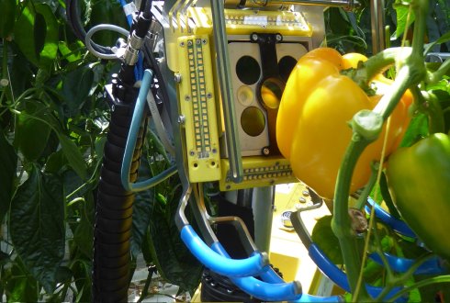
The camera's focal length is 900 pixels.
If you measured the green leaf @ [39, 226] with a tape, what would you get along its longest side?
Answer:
Approx. 162 millimeters
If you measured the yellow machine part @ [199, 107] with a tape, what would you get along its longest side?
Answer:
Approx. 114 millimeters
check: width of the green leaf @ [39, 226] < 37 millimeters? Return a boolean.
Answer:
False
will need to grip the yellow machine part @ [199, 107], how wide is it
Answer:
Approx. 26 millimeters
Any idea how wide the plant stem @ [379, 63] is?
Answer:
Approx. 12 millimeters
